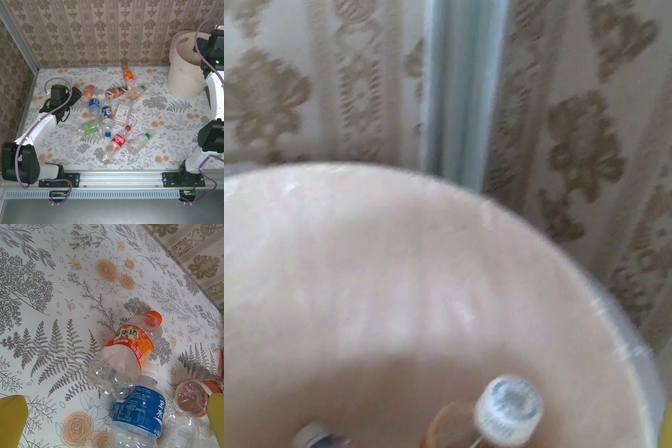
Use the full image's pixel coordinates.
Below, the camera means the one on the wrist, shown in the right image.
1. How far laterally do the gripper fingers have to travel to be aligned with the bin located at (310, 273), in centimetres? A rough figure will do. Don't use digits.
Left by six centimetres.
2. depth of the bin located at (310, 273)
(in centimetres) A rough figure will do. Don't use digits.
Thirty-three centimetres.
